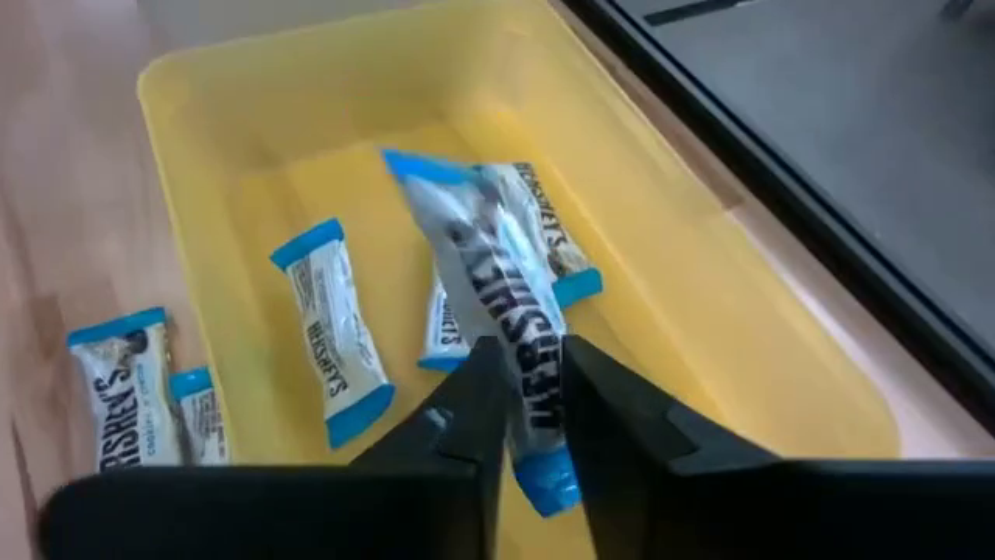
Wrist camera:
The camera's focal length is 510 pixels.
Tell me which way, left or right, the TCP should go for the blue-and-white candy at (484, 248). left
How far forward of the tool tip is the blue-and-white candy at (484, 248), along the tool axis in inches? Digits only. 1
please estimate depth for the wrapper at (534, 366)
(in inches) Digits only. 4
